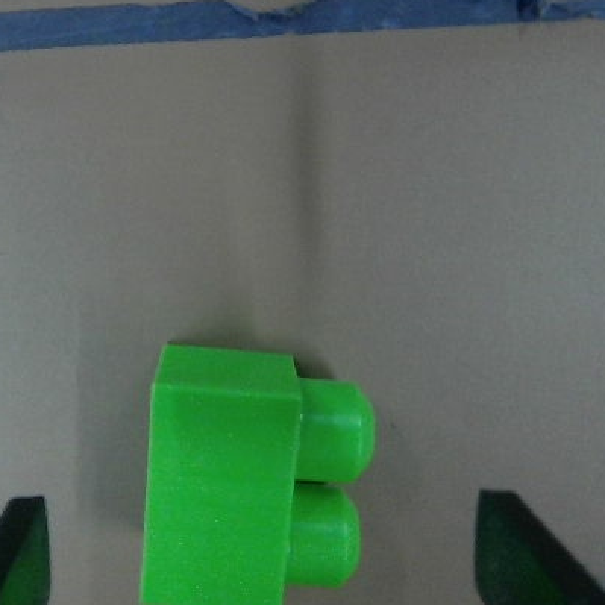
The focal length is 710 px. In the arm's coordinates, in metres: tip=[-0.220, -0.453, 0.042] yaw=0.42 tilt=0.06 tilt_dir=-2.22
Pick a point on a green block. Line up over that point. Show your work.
Green block: at (240, 499)
Spot straight below the gripper: (257, 477)
Error right in the image ≈ -0.004 m
Error up in the image ≈ -0.007 m
Image right, in the arm's axes = (cos(yaw), sin(yaw)) = (cos(0.42), sin(0.42)) = (0.913, 0.408)
Image up, in the arm's axes = (-sin(yaw), cos(yaw)) = (-0.408, 0.913)
Move = error right · image right + error up · image up = -0.004 · (0.913, 0.408) + (-0.007) · (-0.408, 0.913) = (-0.001, -0.008) m
New position = tip + move = (-0.220, -0.453) + (-0.001, -0.008) = (-0.221, -0.461) m
Length of the move = √((-0.001)² + (-0.008)²) = 0.008 m
Lined up already (within 0.02 m)? 0.008 < 0.02, so yes
